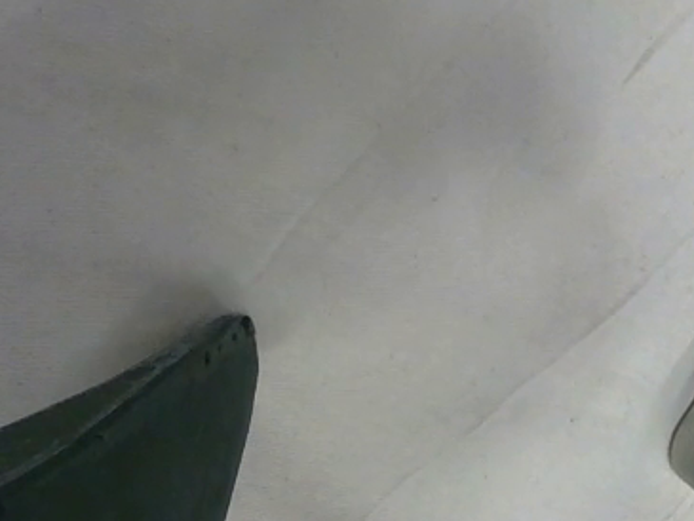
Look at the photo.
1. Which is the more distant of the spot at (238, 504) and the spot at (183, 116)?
spot at (238, 504)
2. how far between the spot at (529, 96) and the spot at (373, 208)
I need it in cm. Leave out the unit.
3.9
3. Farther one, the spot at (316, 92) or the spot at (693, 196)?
spot at (693, 196)
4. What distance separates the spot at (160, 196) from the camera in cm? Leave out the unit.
13.9
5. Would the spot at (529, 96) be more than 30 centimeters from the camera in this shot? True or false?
False
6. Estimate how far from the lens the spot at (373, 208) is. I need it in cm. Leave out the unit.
15.4
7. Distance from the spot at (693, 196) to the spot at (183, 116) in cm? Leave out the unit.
11.8
